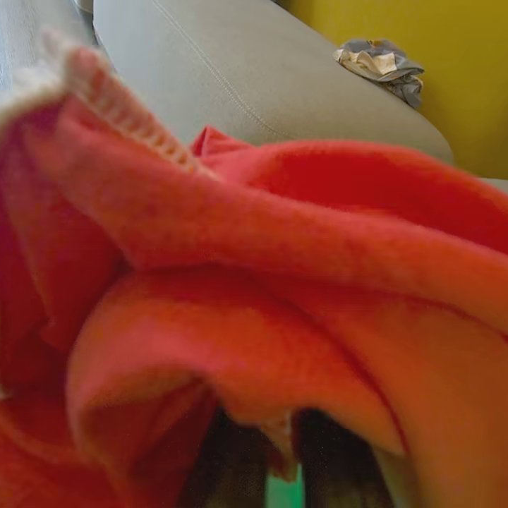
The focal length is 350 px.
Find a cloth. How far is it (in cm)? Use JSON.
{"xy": [372, 58], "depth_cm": 72.7}
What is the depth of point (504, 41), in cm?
70.3
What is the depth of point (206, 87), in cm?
57.4
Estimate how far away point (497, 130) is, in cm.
73.8
